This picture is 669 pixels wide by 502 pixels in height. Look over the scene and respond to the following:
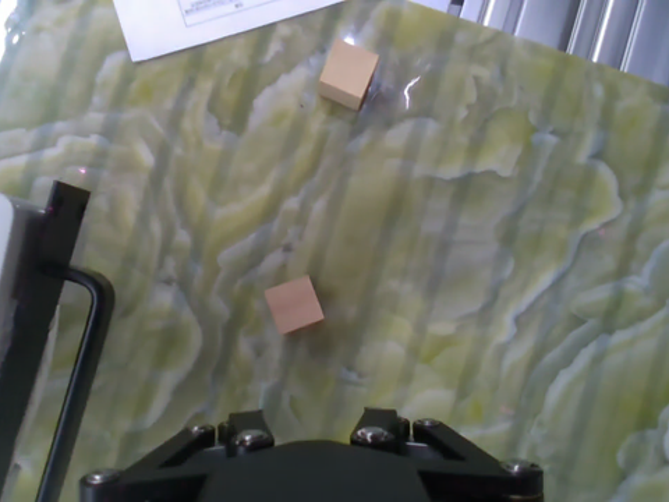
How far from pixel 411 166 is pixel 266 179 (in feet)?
0.322

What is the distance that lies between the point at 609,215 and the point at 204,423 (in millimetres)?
304

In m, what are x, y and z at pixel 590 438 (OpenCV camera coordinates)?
(0.169, 0.124, 0.422)

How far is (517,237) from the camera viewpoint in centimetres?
42.6

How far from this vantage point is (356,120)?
0.425 meters

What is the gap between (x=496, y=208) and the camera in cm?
42.6

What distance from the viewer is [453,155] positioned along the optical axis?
0.427 m

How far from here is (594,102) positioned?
43.3 cm

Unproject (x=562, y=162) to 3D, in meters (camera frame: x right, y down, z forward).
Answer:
(0.154, -0.060, 0.430)

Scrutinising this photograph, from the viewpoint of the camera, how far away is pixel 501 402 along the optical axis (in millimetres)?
420

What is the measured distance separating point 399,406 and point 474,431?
5.2cm

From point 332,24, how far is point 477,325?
0.225 m

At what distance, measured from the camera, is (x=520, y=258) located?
42.5cm

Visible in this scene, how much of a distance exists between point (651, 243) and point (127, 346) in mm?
356

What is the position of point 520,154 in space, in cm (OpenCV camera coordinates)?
(12.6, -6.6, 42.9)

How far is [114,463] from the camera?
408 millimetres

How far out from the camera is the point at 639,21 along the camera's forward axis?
0.441m

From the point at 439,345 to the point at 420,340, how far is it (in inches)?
0.52
